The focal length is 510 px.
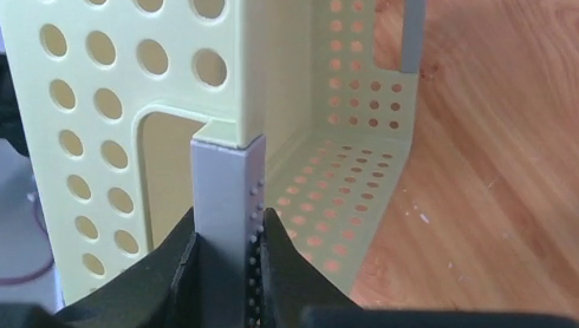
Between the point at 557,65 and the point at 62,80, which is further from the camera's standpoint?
the point at 557,65

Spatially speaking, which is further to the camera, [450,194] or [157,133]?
[450,194]

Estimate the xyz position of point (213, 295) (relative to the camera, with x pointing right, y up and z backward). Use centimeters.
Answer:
(-1.9, -3.2, -12.2)

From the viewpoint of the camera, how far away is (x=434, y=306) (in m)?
0.35

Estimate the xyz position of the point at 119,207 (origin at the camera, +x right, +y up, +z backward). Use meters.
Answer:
(-0.048, -0.012, -0.140)

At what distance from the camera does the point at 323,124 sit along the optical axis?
1.134 ft

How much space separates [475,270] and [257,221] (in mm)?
269

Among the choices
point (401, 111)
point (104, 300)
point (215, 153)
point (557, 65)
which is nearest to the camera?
point (104, 300)

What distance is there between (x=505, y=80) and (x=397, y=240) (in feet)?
0.47

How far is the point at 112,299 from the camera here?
0.08 meters

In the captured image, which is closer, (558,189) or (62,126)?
(62,126)

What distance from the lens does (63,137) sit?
5.35 inches

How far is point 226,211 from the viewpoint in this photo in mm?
112

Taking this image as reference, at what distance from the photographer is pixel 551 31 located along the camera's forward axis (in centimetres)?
38.0

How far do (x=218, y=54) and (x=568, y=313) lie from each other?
29.5 centimetres

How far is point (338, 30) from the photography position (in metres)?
0.31

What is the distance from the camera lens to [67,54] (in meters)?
0.12

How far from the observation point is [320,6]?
31.0cm

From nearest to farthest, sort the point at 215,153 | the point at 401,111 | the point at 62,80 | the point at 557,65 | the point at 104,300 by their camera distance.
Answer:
the point at 104,300, the point at 215,153, the point at 62,80, the point at 401,111, the point at 557,65

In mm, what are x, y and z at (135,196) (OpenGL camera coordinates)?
(-41, -9, -133)

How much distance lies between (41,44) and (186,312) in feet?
0.26

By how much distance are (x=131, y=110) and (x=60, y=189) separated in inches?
1.60

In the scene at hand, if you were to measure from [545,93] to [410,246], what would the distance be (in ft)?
0.47
